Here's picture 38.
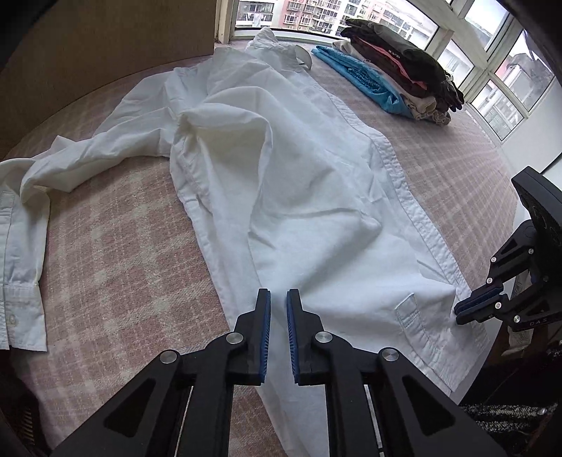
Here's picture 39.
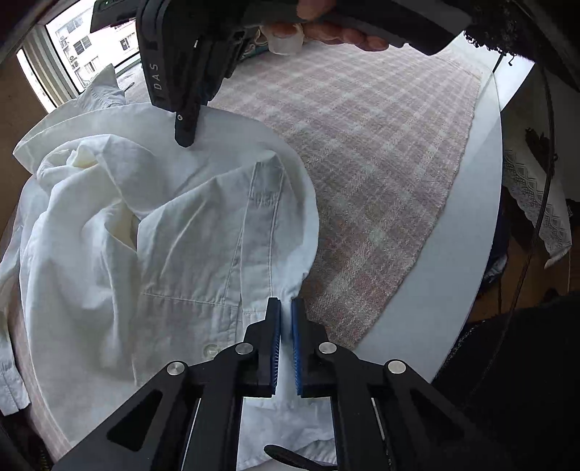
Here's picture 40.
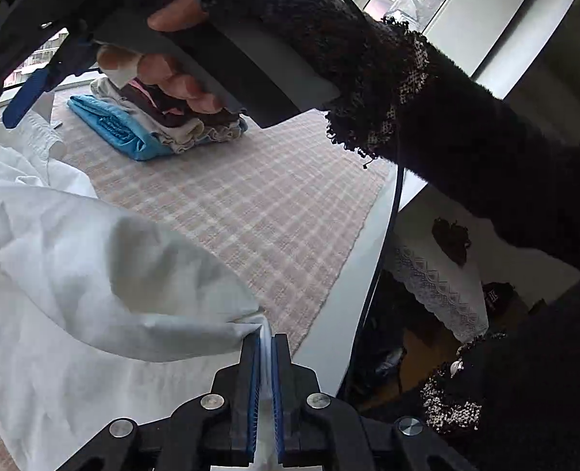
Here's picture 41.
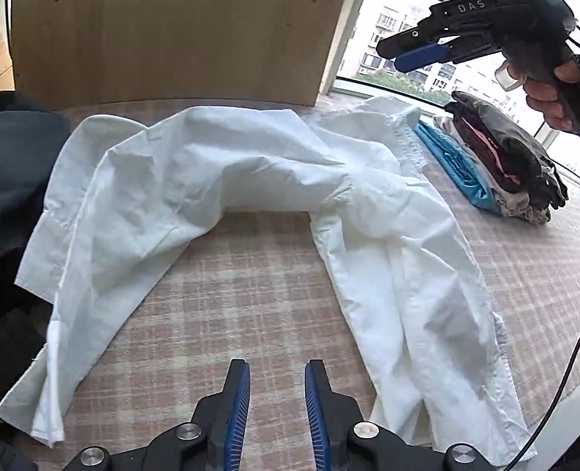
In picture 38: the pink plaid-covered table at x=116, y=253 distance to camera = 0.128 m.
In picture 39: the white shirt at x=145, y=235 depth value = 0.129 m.
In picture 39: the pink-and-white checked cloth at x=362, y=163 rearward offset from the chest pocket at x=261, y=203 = 0.041 m.
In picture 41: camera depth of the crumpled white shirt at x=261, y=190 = 0.315 m.
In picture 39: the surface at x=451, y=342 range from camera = 0.127 m.
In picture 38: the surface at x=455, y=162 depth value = 0.290 m.
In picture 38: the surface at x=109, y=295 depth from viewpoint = 0.116 m.
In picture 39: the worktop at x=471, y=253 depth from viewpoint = 0.149 m.
